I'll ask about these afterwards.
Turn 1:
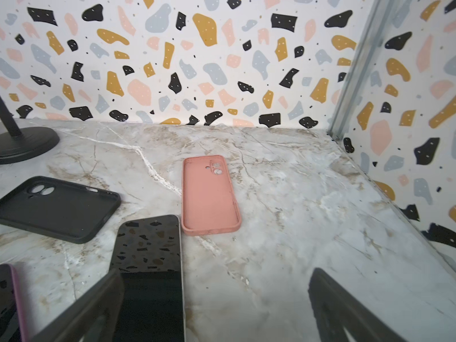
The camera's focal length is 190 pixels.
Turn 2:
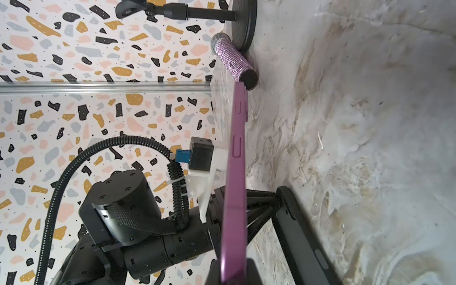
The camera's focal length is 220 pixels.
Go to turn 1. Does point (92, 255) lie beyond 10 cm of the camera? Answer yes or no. yes
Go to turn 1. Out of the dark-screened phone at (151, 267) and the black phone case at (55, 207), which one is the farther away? the black phone case
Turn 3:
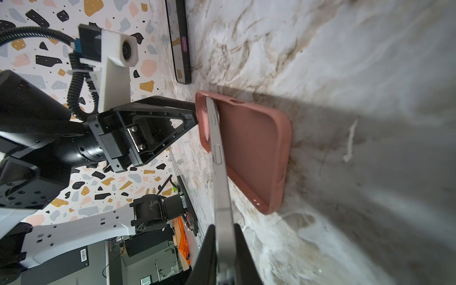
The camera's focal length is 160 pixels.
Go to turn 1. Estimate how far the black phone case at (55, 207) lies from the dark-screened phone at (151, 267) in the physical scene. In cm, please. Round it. approx. 17 cm
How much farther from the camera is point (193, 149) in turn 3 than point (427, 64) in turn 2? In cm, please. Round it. 20 cm
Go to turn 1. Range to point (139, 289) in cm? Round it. approx. 17 cm
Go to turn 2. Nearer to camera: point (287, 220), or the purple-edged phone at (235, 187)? the purple-edged phone at (235, 187)
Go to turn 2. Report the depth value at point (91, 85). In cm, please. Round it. approx. 85 cm
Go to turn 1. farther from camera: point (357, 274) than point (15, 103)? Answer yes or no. no
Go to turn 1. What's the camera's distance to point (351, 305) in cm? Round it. approx. 7 cm
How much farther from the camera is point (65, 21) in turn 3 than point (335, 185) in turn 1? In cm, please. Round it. 15 cm
